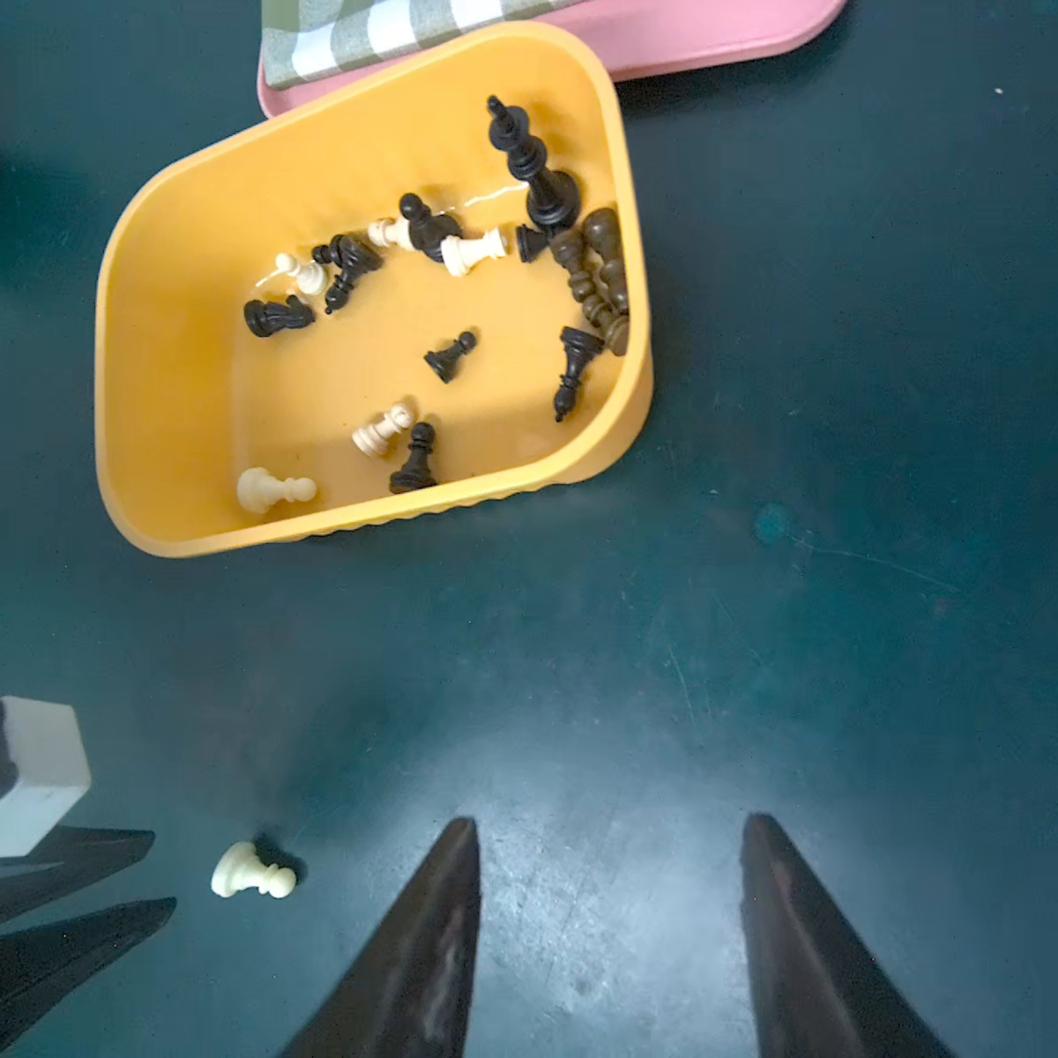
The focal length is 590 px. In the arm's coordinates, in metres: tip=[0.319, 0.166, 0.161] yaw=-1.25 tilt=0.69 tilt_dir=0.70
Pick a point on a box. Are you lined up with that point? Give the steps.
Box: pixel (175, 393)
Spot straight below the gripper: (704, 720)
Error right in the image ≈ -0.243 m
Error up in the image ≈ 0.137 m
Image right, in the arm's axes = (cos(yaw), sin(yaw)) = (cos(-1.25), sin(-1.25)) = (0.315, -0.949)
Image up, in the arm's axes = (-sin(yaw), cos(yaw)) = (0.949, 0.315)
Move = error right × image right + error up × image up = -0.243 × (0.315, -0.949) + 0.137 × (0.949, 0.315) = (0.053, 0.274) m
Goal = tip + move = (0.319, 0.166) + (0.053, 0.274) = (0.372, 0.440) m
Distance to move = √(0.053² + 0.274²) = 0.279 m
Lined up (within 0.02 m)? 0.279 ≥ 0.02, so no
